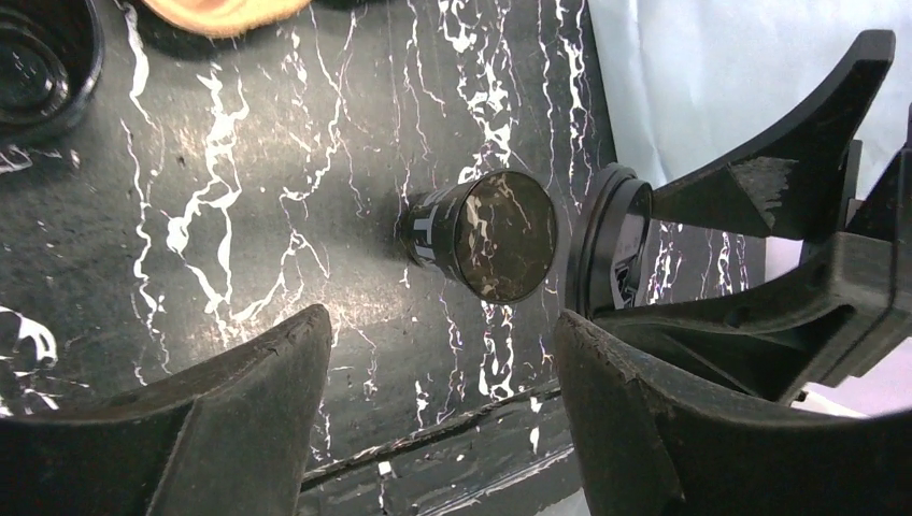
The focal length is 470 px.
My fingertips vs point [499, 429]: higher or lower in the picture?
Higher
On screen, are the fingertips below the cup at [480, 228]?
Yes
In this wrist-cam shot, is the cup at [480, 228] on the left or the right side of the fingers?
Right
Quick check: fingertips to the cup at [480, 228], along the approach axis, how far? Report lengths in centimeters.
11.4 cm
